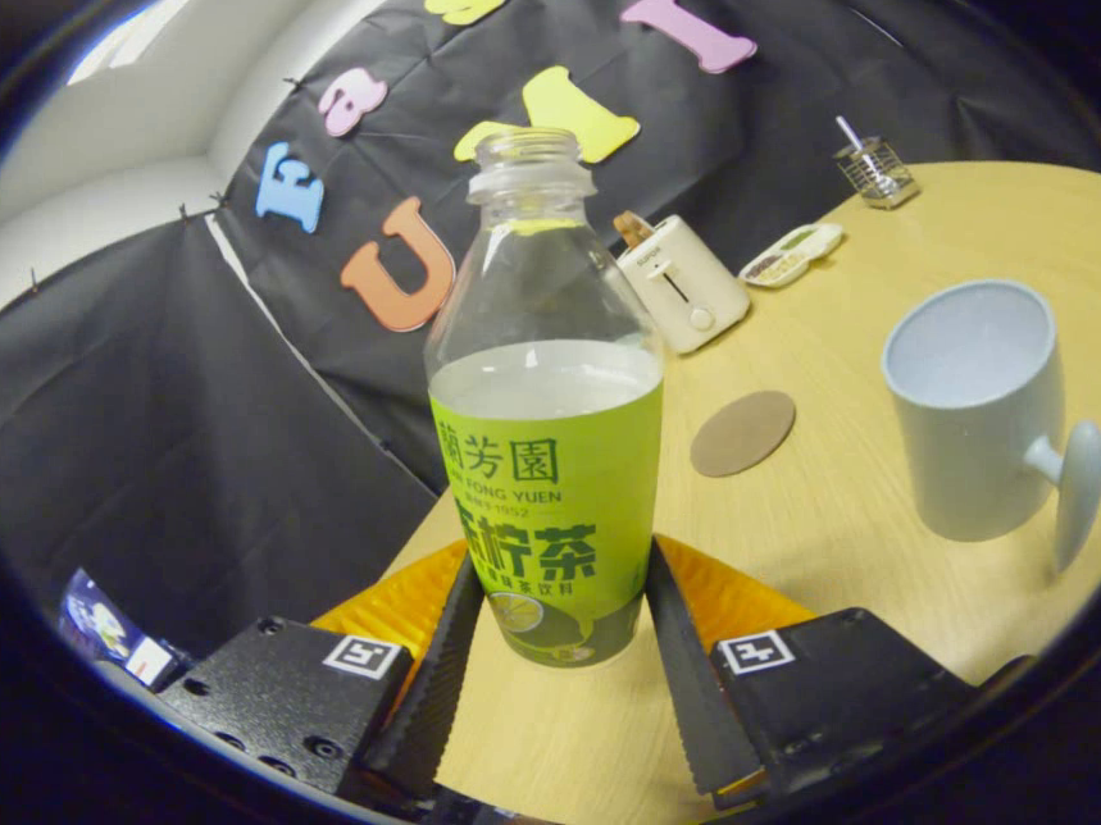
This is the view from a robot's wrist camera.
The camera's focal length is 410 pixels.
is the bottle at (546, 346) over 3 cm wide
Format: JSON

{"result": true}

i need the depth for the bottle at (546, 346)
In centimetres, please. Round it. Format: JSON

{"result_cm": 9}

